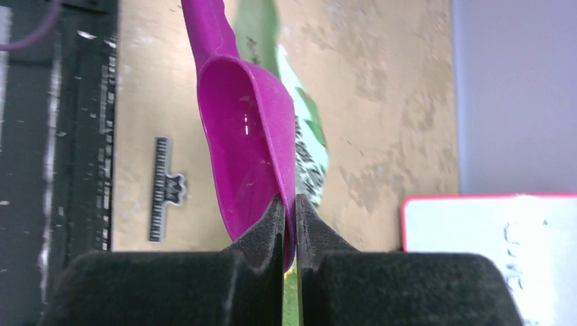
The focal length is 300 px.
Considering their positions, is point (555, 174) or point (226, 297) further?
point (555, 174)

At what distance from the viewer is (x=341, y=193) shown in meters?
0.550

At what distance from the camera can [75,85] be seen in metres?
0.378

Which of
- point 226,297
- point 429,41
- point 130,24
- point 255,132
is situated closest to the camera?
point 226,297

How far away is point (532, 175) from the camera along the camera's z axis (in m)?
0.582

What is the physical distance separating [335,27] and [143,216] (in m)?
0.472

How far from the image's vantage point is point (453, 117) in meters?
0.704

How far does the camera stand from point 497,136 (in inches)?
25.42

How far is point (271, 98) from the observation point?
149mm

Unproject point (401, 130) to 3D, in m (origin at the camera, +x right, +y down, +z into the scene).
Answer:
(0.229, -0.080, 0.626)

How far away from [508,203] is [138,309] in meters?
0.620

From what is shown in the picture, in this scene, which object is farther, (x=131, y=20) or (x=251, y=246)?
(x=131, y=20)

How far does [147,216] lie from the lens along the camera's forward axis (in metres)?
0.409

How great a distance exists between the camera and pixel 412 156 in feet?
2.086

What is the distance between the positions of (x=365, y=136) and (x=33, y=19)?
0.526 metres

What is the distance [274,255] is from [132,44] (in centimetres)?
45.1

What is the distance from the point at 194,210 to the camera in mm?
437

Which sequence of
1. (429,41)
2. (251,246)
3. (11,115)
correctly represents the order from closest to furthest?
(251,246), (11,115), (429,41)

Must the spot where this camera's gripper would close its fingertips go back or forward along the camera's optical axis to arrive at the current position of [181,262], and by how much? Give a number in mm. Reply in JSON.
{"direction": "back", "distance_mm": 116}

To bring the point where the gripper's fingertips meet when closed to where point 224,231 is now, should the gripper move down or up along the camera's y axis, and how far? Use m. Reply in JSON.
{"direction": "down", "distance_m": 0.083}

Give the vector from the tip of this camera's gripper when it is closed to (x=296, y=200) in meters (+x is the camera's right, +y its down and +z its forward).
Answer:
(0.003, -0.001, -0.020)

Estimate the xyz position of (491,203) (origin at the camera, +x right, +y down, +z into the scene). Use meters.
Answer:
(0.351, 0.063, 0.520)

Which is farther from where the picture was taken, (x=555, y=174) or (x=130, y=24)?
(x=555, y=174)

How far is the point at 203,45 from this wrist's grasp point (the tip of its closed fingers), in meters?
0.103

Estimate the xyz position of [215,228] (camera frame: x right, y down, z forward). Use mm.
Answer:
(-119, 92, 448)

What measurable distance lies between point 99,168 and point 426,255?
0.444 metres

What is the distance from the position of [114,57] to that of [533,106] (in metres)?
0.749
